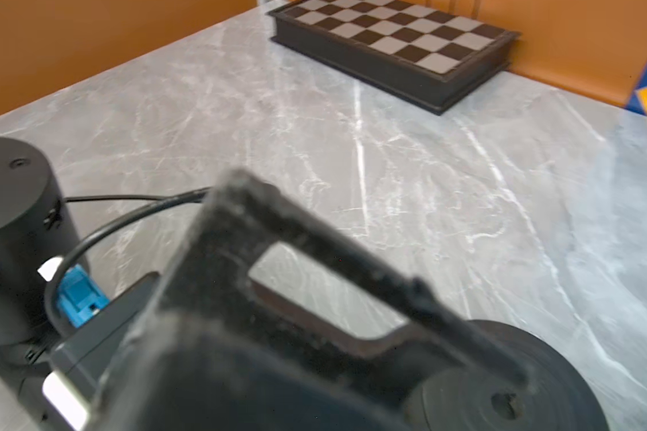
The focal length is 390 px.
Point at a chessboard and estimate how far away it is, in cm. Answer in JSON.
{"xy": [428, 54], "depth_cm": 45.2}
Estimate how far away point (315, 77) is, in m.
0.515
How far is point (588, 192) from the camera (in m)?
0.342
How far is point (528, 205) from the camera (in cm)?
33.7
